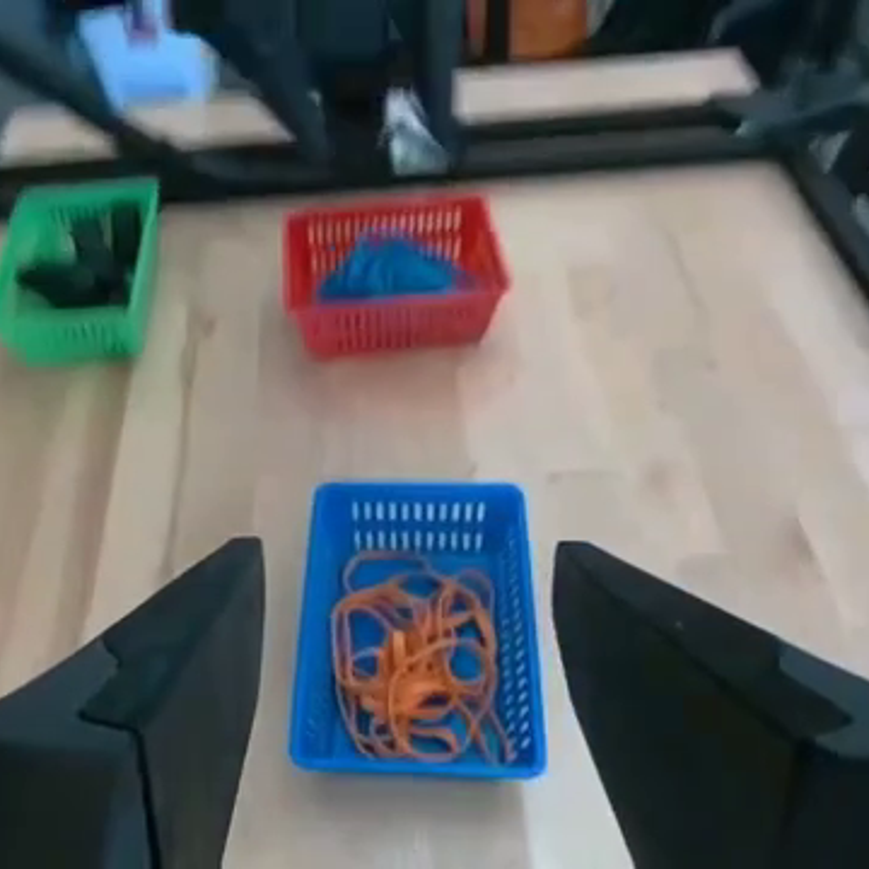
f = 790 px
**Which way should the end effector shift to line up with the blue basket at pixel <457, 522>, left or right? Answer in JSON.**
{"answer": "right"}

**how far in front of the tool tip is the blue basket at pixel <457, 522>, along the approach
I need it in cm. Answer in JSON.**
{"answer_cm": 30.2}

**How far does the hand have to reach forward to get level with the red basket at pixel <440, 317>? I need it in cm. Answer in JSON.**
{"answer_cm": 43.7}

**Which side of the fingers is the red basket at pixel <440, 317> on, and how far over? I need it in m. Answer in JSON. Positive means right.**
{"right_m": 0.059}

